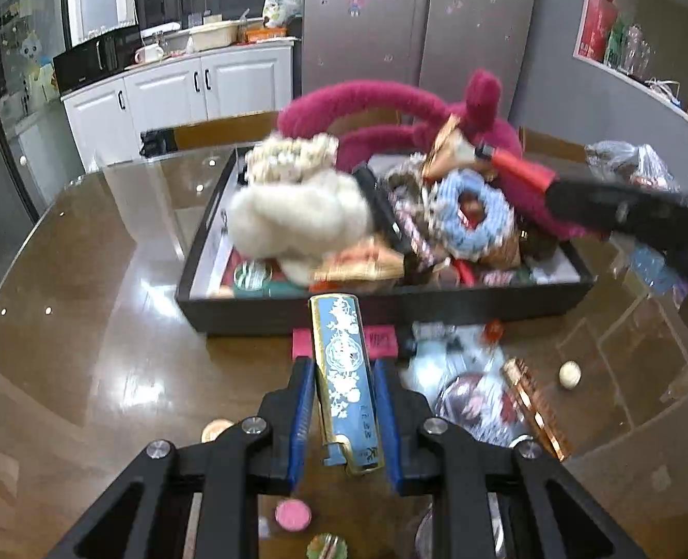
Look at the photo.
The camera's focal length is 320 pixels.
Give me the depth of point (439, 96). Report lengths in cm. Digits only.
107.5
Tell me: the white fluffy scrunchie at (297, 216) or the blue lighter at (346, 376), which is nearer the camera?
blue lighter
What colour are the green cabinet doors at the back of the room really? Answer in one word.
White
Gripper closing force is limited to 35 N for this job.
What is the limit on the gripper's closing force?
35 N
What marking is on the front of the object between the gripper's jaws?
It has a white floral design on a blue background.
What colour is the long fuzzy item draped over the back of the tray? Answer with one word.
Pink
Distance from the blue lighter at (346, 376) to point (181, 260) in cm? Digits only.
20.6
